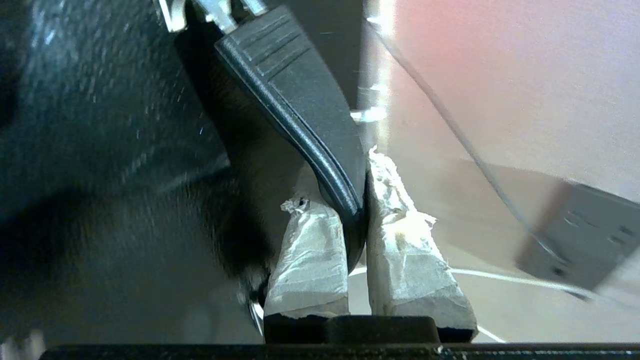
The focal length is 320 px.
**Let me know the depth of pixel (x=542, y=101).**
32.4 centimetres

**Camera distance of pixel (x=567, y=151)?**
33.8 centimetres

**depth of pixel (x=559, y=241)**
40.0 centimetres

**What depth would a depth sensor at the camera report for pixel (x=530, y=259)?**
43.9 centimetres

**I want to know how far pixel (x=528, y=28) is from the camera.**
29.7 centimetres

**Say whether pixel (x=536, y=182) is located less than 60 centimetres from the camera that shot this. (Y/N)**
Y

